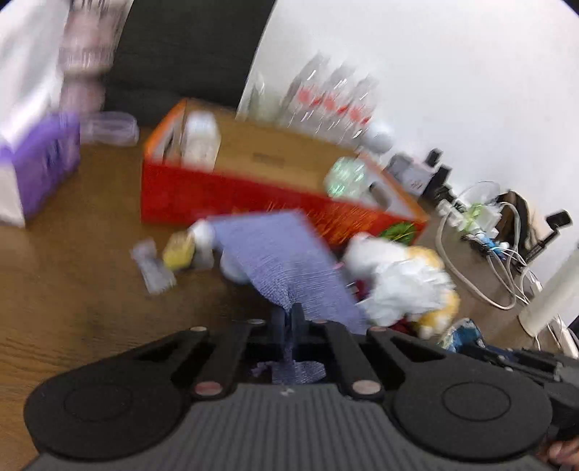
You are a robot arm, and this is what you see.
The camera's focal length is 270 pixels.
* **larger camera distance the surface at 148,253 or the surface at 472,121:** The surface at 472,121
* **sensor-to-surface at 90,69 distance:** 315 mm
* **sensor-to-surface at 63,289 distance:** 149 mm
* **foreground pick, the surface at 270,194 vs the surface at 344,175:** The surface at 270,194
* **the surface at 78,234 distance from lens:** 190 mm
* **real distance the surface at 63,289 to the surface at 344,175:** 391 mm
